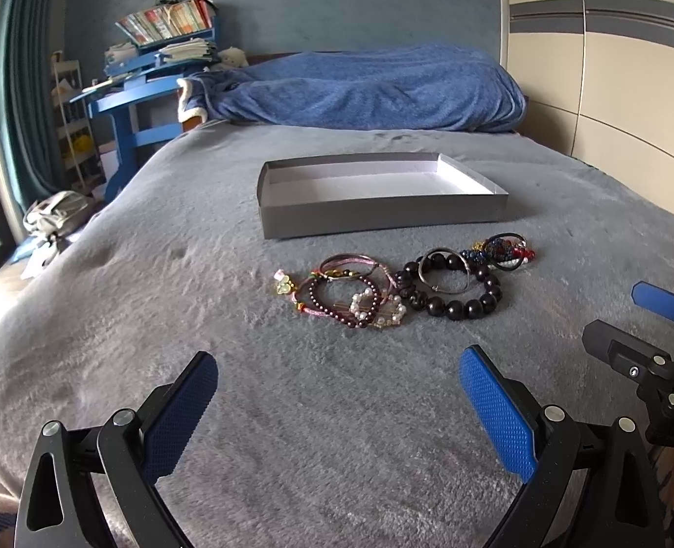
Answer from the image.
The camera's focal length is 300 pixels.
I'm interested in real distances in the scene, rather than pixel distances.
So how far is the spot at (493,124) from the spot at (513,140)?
The straight-line distance between the spot at (493,124) and the spot at (513,140) is 0.132m.

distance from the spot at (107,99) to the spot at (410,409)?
The 3D distance between the spot at (107,99) and the spot at (410,409) comes to 1.852m.

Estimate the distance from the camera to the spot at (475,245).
Measured from the camera, the spot at (475,245) is 0.285m away.

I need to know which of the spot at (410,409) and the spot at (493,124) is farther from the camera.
Of the spot at (410,409) and the spot at (493,124), the one with the larger depth is the spot at (493,124).

